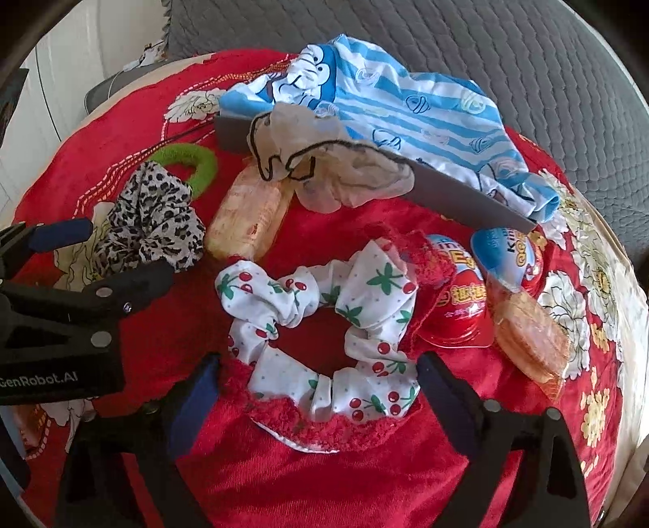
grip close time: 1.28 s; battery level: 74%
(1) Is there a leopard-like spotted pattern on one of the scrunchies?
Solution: Yes, one of the scrunchies has a black-and-white spotted pattern.
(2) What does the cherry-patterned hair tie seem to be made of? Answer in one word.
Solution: Fabric
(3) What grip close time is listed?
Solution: 1.28 s
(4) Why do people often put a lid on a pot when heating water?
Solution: A lid traps heat, so the water boils sooner and uses less energy.
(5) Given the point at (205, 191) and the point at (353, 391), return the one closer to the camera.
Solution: point at (353, 391)
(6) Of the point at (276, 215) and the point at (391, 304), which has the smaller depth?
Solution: point at (391, 304)
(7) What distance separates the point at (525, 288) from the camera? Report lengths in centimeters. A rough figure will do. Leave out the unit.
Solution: 13
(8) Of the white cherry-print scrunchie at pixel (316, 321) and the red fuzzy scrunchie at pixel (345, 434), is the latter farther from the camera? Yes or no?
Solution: No.
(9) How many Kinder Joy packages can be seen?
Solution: Two packages
